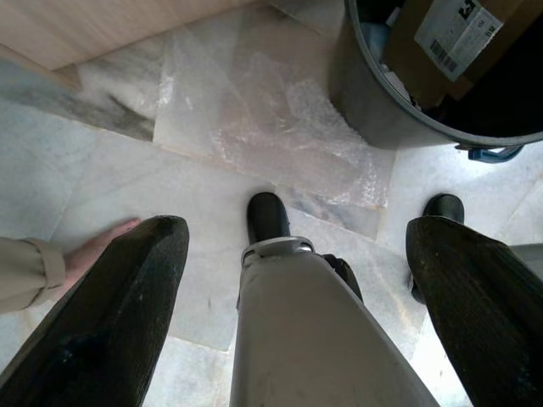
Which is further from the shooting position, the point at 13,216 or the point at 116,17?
the point at 13,216

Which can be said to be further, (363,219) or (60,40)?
(363,219)

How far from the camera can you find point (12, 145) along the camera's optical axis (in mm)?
605

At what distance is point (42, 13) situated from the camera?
39.1cm

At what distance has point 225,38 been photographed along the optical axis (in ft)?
1.941

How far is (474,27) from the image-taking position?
392mm

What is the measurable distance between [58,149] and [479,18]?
0.663 metres

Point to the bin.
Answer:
[373, 111]

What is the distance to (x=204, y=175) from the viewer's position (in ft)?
1.990

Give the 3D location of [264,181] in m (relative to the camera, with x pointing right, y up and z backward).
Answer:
(-0.017, 0.035, -0.608)

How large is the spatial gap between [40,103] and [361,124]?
0.551m

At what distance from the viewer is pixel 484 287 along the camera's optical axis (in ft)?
0.221

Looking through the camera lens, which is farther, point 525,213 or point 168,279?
point 525,213

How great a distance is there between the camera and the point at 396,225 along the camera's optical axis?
61.5 cm

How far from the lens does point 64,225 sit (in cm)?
61.1

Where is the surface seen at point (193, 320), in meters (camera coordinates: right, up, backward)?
(-0.144, -0.216, -0.614)

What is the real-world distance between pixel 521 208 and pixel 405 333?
31.3 cm

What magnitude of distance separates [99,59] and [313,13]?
378 millimetres
